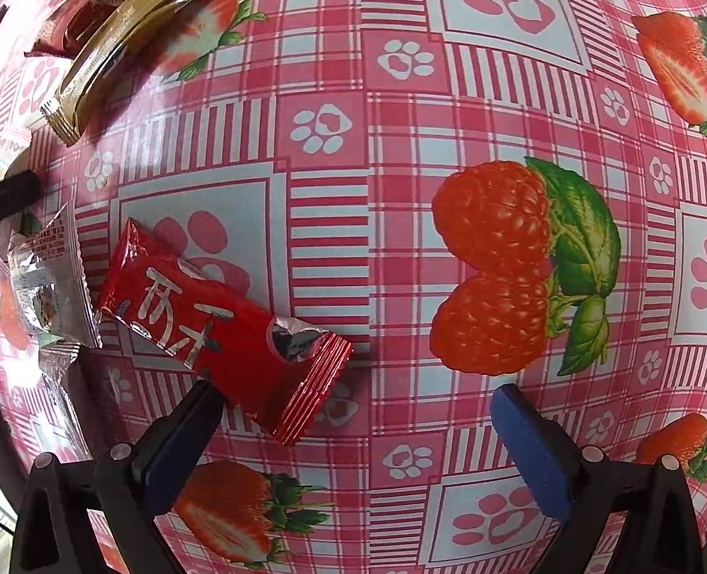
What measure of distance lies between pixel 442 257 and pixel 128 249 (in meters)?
0.115

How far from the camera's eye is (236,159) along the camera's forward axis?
3.86 inches

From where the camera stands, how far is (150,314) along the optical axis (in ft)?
0.330

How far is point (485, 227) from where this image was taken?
100 mm

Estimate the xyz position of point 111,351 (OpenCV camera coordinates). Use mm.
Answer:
(-110, 29, 113)

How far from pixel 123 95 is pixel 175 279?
8.9 centimetres

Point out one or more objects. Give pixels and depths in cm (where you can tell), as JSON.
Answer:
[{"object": "silvery packet", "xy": [53, 279]}, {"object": "long red snack packet", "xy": [217, 321], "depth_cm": 10.2}]

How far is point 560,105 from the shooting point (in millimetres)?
90

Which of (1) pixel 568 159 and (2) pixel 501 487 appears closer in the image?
(1) pixel 568 159

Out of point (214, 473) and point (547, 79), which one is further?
point (214, 473)

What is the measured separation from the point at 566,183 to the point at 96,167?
0.630 feet

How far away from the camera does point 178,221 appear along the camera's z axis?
0.335 feet

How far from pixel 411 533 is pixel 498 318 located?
11.9 cm

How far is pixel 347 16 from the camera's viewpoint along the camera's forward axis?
87 millimetres

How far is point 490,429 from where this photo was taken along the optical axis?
0.371 ft

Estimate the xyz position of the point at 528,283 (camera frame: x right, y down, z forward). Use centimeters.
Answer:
(6.3, -0.1, 10.2)

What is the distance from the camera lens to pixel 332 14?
87mm

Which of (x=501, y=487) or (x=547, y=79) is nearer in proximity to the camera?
(x=547, y=79)
